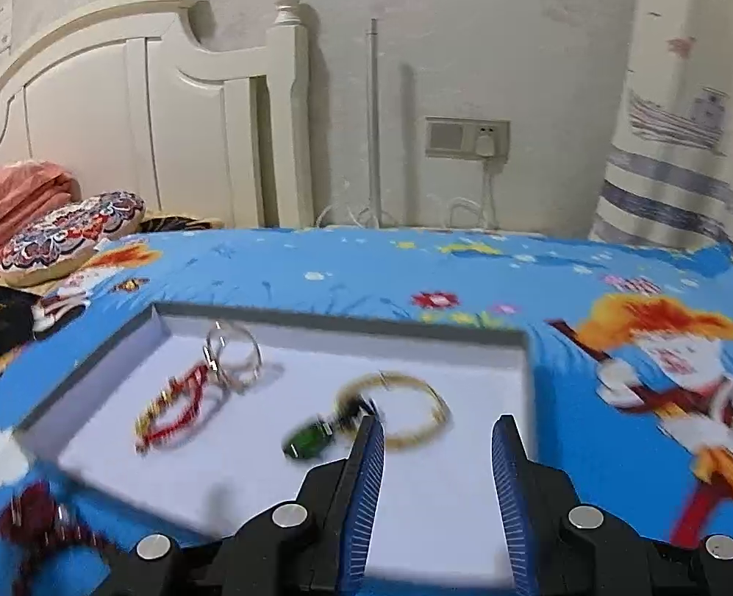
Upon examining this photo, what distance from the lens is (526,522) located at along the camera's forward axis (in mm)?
73

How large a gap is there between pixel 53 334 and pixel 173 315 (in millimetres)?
169

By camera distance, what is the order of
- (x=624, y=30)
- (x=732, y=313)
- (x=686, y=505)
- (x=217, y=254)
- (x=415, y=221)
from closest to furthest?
1. (x=686, y=505)
2. (x=732, y=313)
3. (x=217, y=254)
4. (x=624, y=30)
5. (x=415, y=221)

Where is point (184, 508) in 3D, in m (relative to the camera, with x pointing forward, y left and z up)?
(0.204, 0.098, -0.105)

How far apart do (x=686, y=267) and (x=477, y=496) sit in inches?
15.80

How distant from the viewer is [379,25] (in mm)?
846

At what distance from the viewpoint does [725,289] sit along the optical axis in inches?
14.27

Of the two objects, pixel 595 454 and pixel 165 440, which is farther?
pixel 165 440

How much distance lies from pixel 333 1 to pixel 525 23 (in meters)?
0.41

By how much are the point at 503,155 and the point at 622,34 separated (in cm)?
38.4

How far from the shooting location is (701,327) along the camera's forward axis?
0.31 m

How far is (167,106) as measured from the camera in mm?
1003

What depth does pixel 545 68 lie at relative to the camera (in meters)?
0.80

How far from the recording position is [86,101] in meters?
1.05

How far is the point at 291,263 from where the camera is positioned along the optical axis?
1.547 ft

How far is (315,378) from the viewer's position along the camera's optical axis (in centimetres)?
29.3

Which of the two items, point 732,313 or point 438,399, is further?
point 732,313

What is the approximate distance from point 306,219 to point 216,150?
0.29 metres

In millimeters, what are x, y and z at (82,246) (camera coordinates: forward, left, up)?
(753, 556, 103)

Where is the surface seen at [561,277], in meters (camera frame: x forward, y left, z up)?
(0.407, -0.186, 0.021)

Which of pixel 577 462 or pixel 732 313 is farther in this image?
pixel 732 313

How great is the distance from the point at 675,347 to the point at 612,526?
0.983 ft

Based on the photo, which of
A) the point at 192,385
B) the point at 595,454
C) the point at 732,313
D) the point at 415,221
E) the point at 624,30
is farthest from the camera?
the point at 415,221
